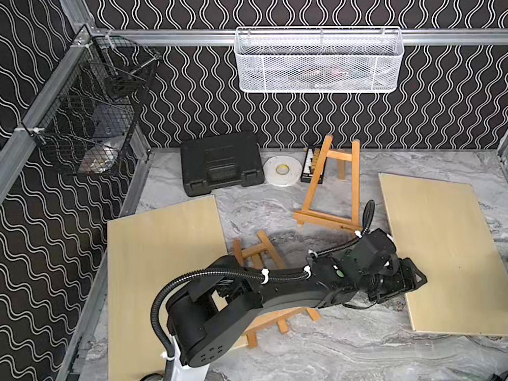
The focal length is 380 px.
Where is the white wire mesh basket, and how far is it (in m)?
(338, 60), 1.041 m
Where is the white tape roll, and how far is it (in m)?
(280, 171), 1.169 m
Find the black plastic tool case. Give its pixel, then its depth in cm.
(210, 163), 113.4 cm
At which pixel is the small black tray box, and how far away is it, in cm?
(306, 168), 116.1 cm
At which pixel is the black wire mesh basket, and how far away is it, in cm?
(85, 122), 95.8 cm
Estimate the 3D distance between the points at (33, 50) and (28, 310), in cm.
52.3
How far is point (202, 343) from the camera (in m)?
0.48
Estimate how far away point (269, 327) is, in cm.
87.0
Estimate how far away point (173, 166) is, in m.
1.18
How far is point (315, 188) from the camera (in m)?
0.99
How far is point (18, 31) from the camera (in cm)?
71.8
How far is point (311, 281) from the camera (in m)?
0.60
